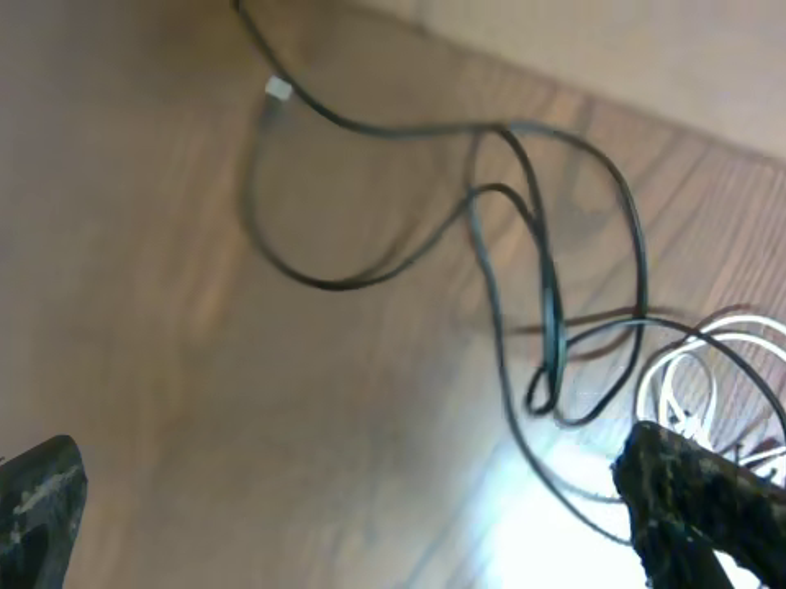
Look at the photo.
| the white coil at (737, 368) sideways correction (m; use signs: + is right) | +0.26 |
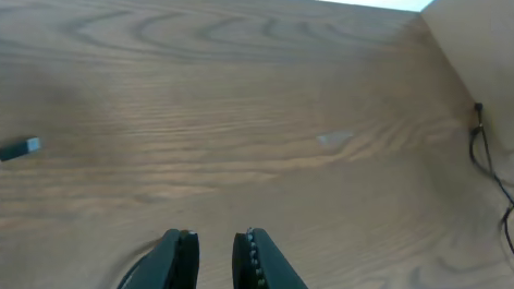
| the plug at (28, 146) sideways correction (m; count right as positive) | -0.20 |
